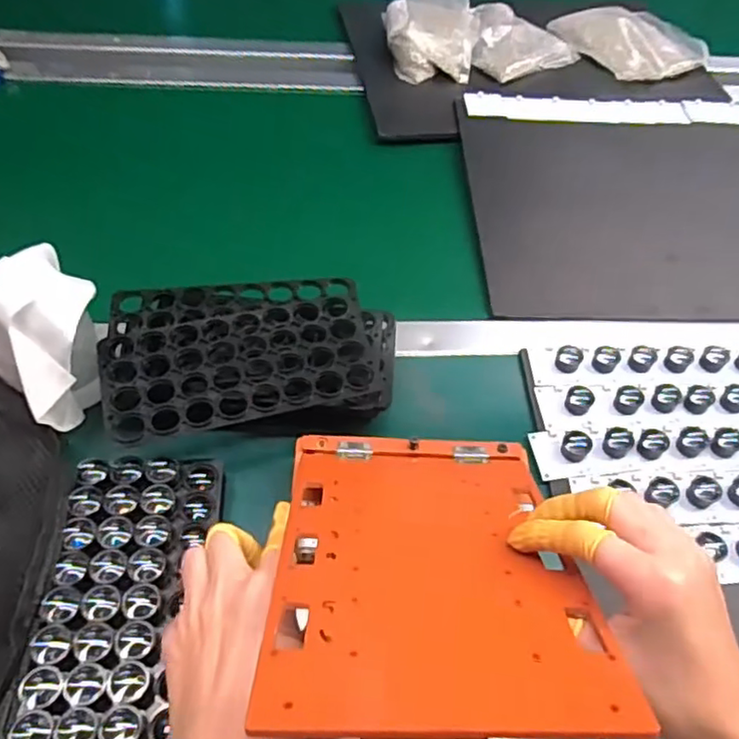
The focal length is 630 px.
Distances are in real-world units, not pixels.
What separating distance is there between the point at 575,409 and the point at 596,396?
30mm

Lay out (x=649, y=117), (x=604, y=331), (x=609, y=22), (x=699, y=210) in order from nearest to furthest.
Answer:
(x=604, y=331)
(x=699, y=210)
(x=649, y=117)
(x=609, y=22)

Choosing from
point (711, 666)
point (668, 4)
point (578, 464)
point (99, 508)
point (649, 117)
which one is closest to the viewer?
point (711, 666)

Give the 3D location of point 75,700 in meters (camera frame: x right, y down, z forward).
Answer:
(-0.166, 0.187, 0.348)

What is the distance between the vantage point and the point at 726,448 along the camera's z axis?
492mm

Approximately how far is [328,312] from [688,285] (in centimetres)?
37.2

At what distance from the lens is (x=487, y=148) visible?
74.6cm

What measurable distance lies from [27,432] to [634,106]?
77.1 centimetres

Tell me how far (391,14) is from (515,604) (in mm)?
816

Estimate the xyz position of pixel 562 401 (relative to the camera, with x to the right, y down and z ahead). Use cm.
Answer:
(16.3, 2.7, 52.3)

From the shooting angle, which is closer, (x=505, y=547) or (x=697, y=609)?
(x=697, y=609)

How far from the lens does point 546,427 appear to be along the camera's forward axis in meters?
0.511

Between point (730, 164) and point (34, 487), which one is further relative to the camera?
point (730, 164)

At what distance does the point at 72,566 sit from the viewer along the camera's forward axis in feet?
1.296

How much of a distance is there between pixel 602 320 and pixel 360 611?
409 mm

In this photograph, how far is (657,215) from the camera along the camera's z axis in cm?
70.2

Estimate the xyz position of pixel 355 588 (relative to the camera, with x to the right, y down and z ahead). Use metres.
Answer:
(-0.007, 0.109, 0.307)

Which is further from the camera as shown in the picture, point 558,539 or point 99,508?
point 99,508

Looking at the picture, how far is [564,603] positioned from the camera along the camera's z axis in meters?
0.300

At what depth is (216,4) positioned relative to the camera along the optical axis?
1298 mm

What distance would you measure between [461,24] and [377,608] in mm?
798

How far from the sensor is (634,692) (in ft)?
0.806

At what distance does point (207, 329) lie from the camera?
493mm
